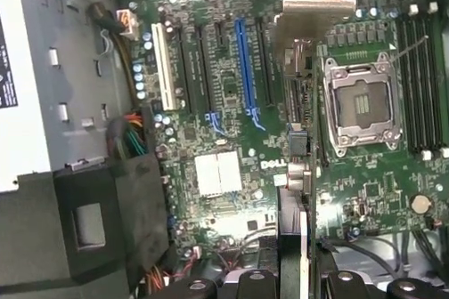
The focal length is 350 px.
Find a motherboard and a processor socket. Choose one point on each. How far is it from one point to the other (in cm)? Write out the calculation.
Motherboard: pixel (212, 82), depth ≈ 36.1 cm
Processor socket: pixel (361, 92), depth ≈ 36.4 cm
Gap in the image plane ≈ 15.4 cm
Depth gap = 36.4 - 36.1 = 0.3 cm
Straight-line distance = √(gap in the image plane² + depth gap²) = √(15.4² + 0.3²) = 15.4 cm
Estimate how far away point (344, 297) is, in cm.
9.6
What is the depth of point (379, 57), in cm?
36.2
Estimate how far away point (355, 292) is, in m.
0.10
